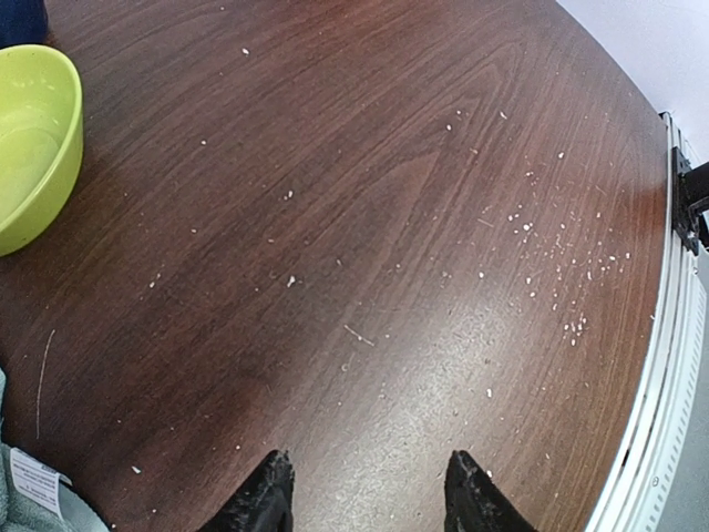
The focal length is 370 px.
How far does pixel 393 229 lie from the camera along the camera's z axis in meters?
0.212

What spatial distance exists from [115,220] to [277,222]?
0.086 meters

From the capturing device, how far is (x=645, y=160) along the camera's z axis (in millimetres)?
374

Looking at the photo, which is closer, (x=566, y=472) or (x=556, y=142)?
(x=566, y=472)

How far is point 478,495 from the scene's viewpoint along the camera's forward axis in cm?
6.8

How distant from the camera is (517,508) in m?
0.195

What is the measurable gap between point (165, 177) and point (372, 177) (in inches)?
4.64

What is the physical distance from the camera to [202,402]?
15.5cm

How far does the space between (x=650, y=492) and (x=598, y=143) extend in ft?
1.182

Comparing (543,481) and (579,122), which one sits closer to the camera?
(543,481)

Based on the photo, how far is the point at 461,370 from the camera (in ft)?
0.671

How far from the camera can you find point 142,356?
0.150 meters

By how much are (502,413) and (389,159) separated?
0.564 feet

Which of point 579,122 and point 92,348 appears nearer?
point 92,348

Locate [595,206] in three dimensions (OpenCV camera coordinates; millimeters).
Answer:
(213, -65, 294)

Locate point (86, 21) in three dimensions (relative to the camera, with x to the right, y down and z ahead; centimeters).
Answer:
(-20.0, -18.4, 17.3)

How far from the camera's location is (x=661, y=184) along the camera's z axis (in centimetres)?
37.8
